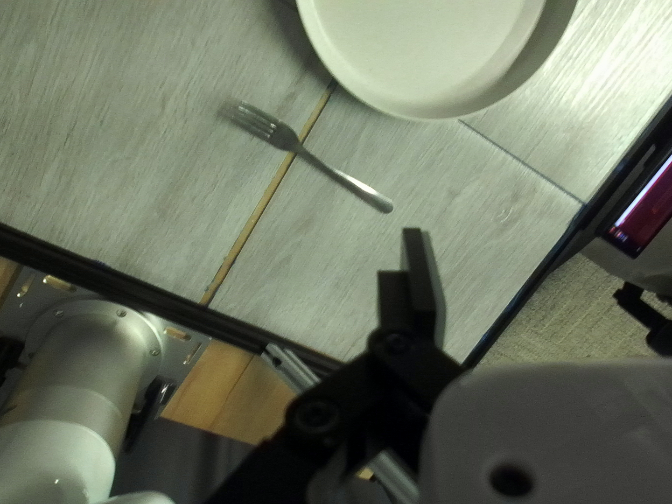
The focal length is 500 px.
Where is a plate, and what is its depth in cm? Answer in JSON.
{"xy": [428, 56], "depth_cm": 45.7}
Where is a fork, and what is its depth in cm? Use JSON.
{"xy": [263, 125], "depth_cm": 45.7}
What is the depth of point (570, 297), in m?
1.581
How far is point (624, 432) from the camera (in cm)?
6.9
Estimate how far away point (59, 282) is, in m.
0.480
